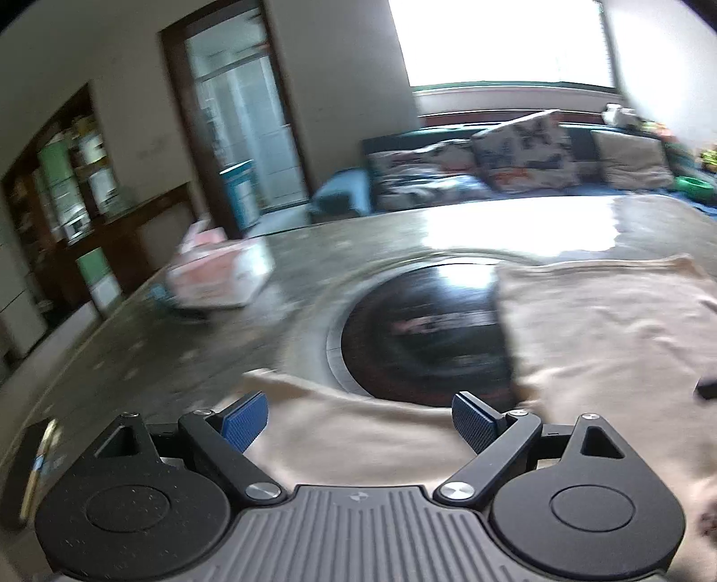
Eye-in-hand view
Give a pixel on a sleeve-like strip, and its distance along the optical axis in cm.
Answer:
x=359, y=416, 23cm
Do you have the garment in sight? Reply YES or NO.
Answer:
YES
